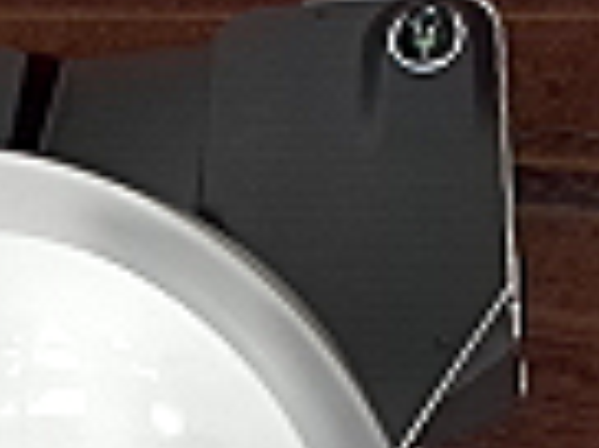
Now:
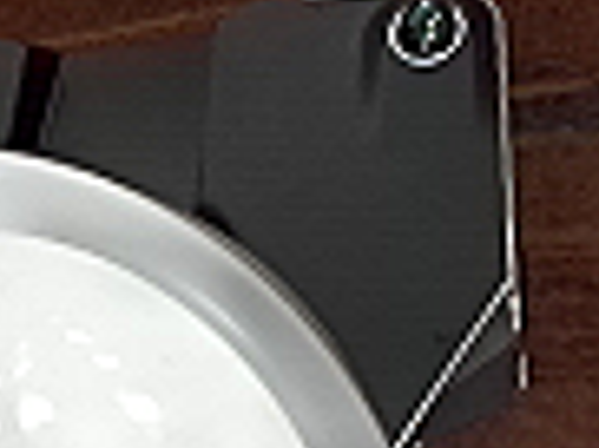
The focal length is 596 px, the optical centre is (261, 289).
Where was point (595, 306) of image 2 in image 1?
[589, 395]
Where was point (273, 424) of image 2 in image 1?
moved
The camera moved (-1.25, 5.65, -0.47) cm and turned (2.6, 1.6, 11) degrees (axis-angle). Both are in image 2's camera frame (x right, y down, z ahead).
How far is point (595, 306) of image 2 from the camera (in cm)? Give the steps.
Same point in image 1: (589, 395)
Lens distortion: small
Corrected for the turn = (589, 395) rotated by (-2.6, -1.6, -11) degrees = (586, 358)
Parallax in y = 358 - 306 = 52 px
Pixels from centre = 358 - 289 = 69 px
Depth = (focal length × move down - pixels from centre × move ahead) / parallax = (596 × 5.65 - 69 × (-0.47)) / 52 = (3367.4 - (-32.43)) / 52 = 3399.83 / 52 = 65.4 cm
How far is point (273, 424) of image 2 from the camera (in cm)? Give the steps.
Same point in image 1: it moved, so can't triangulate
Estimated depth ≈ 13.5 cm
